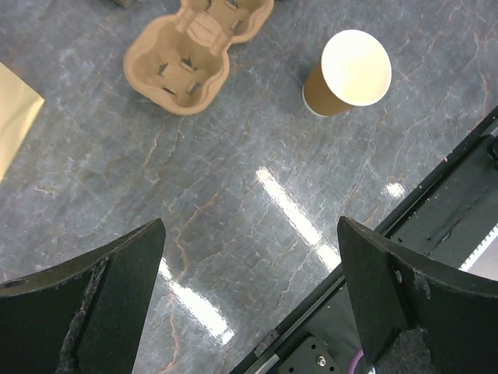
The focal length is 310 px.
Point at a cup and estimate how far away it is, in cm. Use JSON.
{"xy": [348, 72], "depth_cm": 34.4}
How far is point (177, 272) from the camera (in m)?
0.370
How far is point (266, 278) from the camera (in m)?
0.395
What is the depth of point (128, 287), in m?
0.107
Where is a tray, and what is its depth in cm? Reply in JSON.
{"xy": [191, 54], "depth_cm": 37.3}
